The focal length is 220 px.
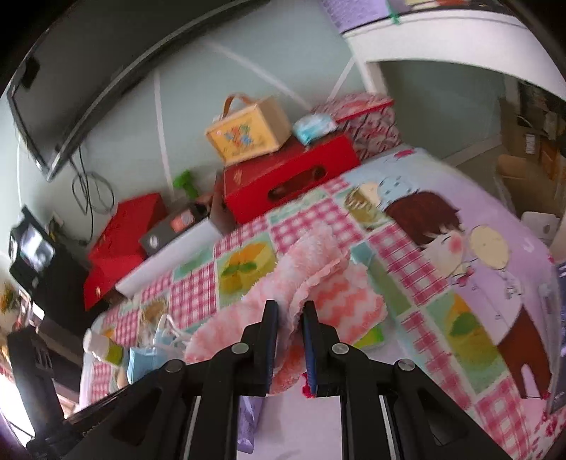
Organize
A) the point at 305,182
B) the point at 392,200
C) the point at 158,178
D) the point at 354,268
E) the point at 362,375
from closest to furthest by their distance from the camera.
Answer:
the point at 362,375 < the point at 354,268 < the point at 392,200 < the point at 305,182 < the point at 158,178

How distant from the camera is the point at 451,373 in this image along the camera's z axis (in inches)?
5.25

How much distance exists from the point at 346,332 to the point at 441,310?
0.14 meters

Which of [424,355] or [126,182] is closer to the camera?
[424,355]

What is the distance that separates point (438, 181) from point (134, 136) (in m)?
0.84

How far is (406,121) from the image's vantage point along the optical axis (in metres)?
0.66

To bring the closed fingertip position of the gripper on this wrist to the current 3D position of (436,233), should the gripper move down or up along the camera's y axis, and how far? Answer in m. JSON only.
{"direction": "up", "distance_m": 0.057}

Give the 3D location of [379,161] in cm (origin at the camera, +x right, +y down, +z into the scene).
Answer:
(18.9, -17.9, 38.8)

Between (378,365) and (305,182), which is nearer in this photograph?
(378,365)

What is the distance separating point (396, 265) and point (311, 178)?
0.32 m

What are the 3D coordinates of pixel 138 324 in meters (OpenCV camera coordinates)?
(-0.338, 0.171, 0.391)

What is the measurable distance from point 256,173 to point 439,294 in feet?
1.48

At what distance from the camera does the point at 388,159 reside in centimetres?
38.0

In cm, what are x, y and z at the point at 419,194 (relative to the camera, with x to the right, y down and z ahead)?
(20.3, -8.4, 28.0)

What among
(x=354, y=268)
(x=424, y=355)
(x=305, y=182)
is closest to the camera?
(x=354, y=268)

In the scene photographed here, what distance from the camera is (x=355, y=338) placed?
11.8cm

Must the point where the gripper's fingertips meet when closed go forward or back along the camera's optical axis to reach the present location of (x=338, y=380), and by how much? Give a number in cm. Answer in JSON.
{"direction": "back", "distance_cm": 6.5}

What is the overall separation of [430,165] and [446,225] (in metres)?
0.15

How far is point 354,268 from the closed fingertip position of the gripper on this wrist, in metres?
0.05

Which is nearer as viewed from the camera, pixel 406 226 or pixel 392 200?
pixel 406 226

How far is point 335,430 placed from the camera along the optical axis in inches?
5.86

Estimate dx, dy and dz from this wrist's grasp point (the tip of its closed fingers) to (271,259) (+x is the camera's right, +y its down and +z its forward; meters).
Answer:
(-0.025, -0.021, 0.212)

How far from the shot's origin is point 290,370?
0.11 metres

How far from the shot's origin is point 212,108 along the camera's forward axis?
0.55 metres

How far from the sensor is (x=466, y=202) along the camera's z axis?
0.23 metres

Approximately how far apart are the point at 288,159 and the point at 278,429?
499mm

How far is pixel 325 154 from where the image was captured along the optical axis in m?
0.47
